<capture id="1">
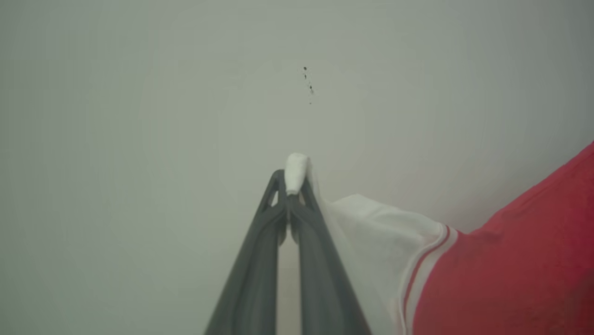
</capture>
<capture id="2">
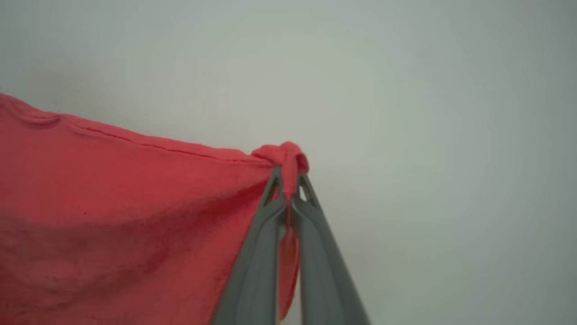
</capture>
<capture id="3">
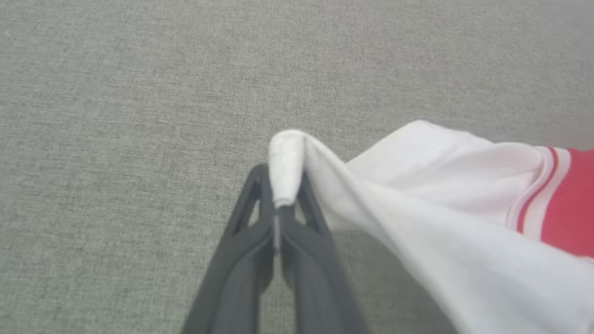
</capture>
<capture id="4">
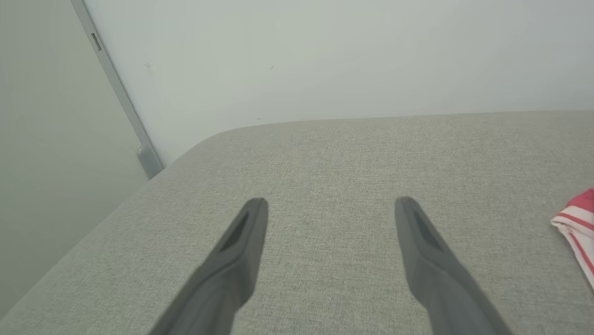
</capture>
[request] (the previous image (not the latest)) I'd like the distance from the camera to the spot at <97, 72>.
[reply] I'd say 214 mm.
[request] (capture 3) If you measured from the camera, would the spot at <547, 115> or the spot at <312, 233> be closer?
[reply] The nearer one is the spot at <312, 233>.
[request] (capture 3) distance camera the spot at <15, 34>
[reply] 227 mm, roughly.
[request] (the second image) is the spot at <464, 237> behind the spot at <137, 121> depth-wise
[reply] no
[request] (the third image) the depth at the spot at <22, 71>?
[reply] I'd estimate 208 mm.
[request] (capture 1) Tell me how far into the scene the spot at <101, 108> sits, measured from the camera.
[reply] That's 346 mm.
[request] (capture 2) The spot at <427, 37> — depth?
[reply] I'd say 259 mm.
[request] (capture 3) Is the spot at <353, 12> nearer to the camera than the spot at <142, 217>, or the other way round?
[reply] The spot at <142, 217> is in front.
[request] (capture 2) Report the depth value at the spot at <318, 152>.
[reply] About 233 mm from the camera.
